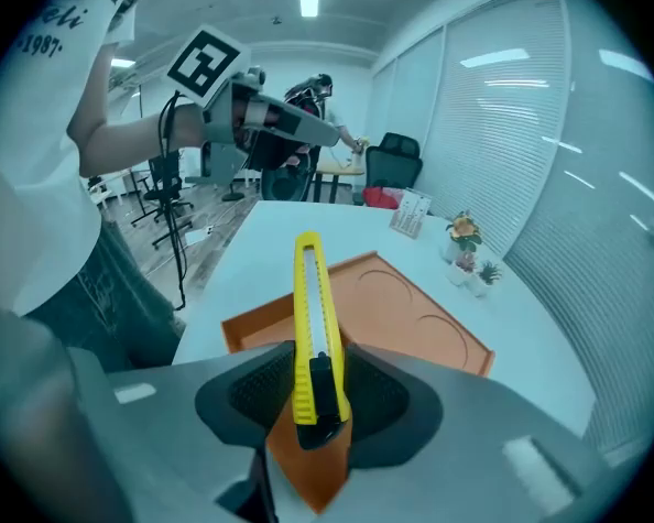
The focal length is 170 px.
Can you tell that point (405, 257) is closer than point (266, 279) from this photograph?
No

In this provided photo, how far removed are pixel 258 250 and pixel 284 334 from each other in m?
0.226

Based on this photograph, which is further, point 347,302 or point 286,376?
point 347,302

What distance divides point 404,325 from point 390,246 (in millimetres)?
312

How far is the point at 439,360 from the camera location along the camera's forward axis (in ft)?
0.491

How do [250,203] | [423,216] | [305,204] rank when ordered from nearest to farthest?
1. [423,216]
2. [305,204]
3. [250,203]

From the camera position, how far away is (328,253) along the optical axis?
15.75 inches

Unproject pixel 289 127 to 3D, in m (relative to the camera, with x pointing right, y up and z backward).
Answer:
(-0.034, 0.122, -0.126)

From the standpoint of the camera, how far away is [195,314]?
0.227 metres

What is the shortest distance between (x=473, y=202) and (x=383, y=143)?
0.799 m

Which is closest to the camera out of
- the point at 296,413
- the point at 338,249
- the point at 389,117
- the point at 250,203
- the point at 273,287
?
the point at 296,413

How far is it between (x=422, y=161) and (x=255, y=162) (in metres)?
1.569

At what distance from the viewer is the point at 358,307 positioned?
20.2 centimetres

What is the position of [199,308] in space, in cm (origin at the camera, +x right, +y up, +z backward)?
(-21.7, -8.1, -23.8)

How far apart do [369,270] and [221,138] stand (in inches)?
9.88

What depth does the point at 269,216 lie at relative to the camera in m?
0.518

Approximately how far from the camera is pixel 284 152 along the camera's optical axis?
0.170m

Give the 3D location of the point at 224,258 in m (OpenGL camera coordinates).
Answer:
(-0.233, 0.008, -0.342)

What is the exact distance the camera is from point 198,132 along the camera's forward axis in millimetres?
114

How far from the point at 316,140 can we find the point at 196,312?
306 mm

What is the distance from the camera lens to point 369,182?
135.3cm

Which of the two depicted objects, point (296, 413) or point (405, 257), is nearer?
point (296, 413)

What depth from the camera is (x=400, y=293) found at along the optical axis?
0.743 feet
